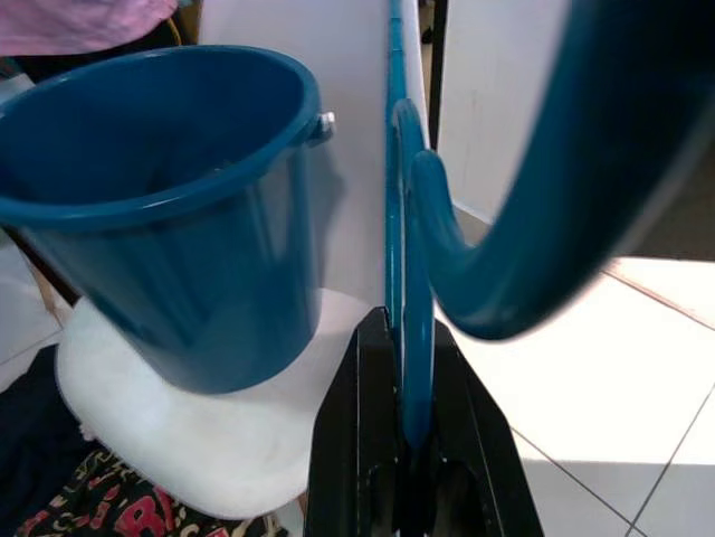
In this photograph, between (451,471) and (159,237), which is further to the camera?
(159,237)

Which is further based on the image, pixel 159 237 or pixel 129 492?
pixel 129 492

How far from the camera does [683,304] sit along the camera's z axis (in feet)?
3.226

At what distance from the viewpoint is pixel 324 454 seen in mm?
66

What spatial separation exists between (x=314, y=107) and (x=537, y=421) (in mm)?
727

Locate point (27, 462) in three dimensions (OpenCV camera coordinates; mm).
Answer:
(-610, 367, 836)

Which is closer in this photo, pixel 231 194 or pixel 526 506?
pixel 526 506

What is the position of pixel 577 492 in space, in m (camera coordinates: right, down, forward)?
(0.368, 0.385, 0.759)

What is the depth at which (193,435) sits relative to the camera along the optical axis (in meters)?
0.476

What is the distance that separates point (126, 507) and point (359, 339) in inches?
33.32

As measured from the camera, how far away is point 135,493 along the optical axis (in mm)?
753

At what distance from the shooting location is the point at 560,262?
5.5 cm

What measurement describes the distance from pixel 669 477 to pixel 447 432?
3.051 ft

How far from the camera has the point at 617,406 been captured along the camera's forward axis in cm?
84.9

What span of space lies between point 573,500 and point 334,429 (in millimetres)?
857

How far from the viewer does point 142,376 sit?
534mm

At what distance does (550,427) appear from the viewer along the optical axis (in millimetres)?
833
